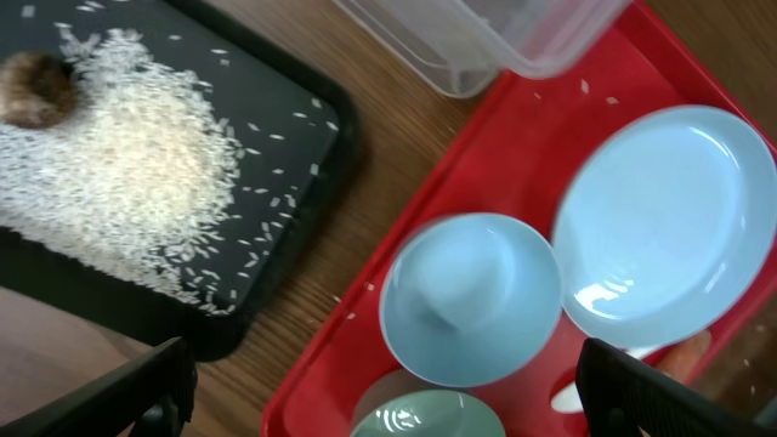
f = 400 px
(1) Along the approach axis only, how far from the fingertips to the black tray at (41,273)? Round it.
Solution: 12 cm more.
(2) Which way is the light-blue bowl at (470,299) from the fingertips, left or right, and how far? Round it.
Solution: Best guess: 6 cm to the right.
(3) Work out how far left or right the black tray at (41,273) is from the claw. Round it.
Solution: Looks like 21 cm to the left.
(4) Report the distance the light-blue bowl at (470,299) lies ahead of the fingertips along the gripper's heading. Round it.
Solution: 17 cm from the fingertips.
